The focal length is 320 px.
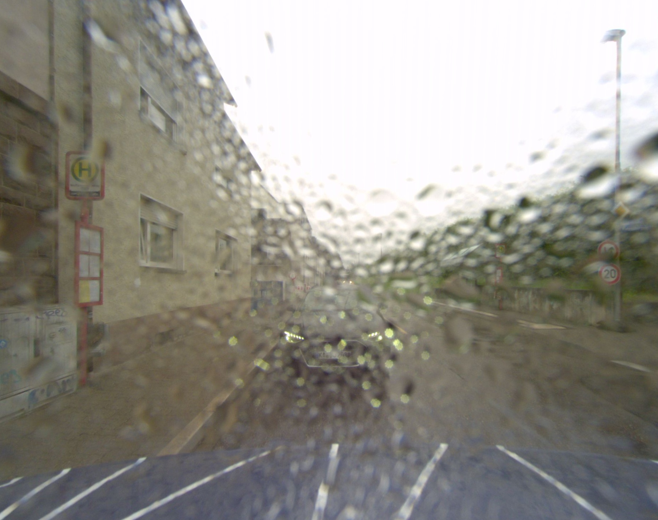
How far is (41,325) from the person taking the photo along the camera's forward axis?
141 inches

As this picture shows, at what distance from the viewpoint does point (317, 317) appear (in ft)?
23.0

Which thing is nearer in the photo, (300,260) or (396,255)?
(300,260)

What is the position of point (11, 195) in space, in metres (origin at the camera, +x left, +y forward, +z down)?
(3.60, 3.81, -0.72)

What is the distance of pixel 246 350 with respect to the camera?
7.32 m

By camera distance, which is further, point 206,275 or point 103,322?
point 206,275

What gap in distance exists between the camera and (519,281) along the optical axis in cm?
1723

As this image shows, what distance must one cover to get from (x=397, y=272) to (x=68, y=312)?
1807 inches

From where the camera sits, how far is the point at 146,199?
6405 millimetres

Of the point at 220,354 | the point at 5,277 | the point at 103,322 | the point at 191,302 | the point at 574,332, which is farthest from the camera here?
the point at 574,332

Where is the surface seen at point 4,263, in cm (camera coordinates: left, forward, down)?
(358, 364, 5)

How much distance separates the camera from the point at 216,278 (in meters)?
9.92

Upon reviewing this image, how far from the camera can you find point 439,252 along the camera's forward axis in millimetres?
28263

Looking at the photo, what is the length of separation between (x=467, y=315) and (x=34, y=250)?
45.2 feet

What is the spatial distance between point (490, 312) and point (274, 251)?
19581 millimetres

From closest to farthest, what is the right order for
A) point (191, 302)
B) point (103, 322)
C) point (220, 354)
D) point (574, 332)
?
1. point (103, 322)
2. point (220, 354)
3. point (191, 302)
4. point (574, 332)

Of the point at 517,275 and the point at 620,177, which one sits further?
the point at 517,275

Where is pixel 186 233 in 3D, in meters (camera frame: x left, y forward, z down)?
(3.48, 8.02, -0.61)

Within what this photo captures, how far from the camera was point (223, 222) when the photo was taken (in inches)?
426

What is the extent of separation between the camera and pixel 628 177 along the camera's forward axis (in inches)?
396

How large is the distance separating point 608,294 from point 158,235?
522 inches

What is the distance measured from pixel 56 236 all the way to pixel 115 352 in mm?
2060

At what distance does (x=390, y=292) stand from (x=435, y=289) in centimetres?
1028
